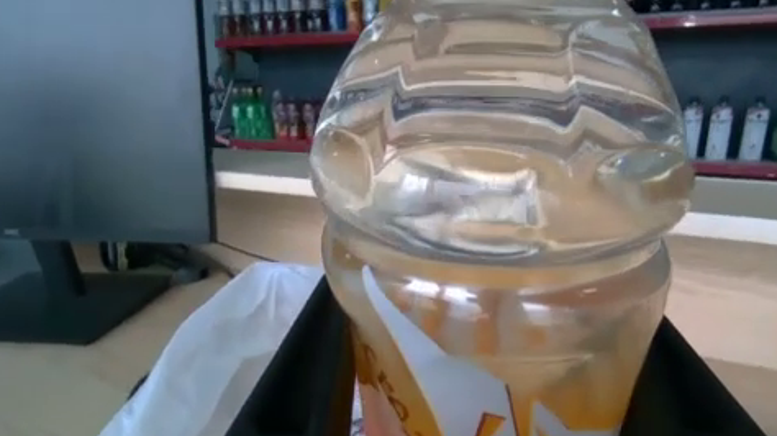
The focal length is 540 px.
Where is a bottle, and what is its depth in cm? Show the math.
Pixel: (756, 118)
Endpoints: (749, 159), (761, 97)
Size in pixels = sqrt((761 - 749)**2 + (159 - 97)**2) = 63 px
Actual size ~ 17.7 cm
Distance from the camera = focal length * actual size / size in pixels = 540 * 17.7 / 63 = 151.7 cm
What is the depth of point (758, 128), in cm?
150.5
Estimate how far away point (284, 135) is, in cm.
177.7
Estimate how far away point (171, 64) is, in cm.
56.7
